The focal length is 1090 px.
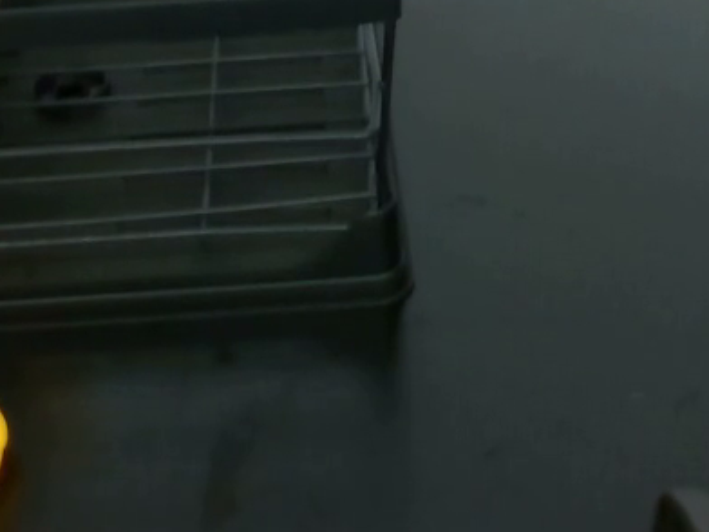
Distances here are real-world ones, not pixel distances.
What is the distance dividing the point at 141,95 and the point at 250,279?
0.151 m

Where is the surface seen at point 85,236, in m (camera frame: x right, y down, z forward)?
(-0.114, -0.013, 0.460)

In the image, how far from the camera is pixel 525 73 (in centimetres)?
57.6

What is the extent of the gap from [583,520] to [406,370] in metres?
0.086

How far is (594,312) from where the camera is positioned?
1.437 feet

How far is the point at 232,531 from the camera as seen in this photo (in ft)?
1.169

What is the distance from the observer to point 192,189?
0.488 metres

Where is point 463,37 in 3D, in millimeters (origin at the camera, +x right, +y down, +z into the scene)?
(59, -125, 604)

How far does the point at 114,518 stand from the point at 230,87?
0.844 feet

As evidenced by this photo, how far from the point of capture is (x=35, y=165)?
0.499 meters

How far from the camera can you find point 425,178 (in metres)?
0.505

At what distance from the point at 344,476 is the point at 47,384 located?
11.9 cm

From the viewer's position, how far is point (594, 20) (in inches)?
24.32

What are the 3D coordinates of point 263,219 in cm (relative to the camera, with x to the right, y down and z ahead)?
(-3.9, -2.0, 46.9)

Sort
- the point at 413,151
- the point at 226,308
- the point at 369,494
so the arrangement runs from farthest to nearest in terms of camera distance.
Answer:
the point at 413,151 > the point at 226,308 > the point at 369,494

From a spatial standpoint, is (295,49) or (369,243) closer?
(369,243)

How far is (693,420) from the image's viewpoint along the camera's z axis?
396 millimetres

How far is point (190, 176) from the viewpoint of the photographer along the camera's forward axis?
494 millimetres

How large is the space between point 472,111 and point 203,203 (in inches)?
5.97

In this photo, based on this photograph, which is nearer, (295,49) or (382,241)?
(382,241)

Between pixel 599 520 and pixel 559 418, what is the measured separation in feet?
0.144

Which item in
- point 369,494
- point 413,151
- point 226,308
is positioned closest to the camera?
point 369,494

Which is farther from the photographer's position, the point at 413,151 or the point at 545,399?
the point at 413,151
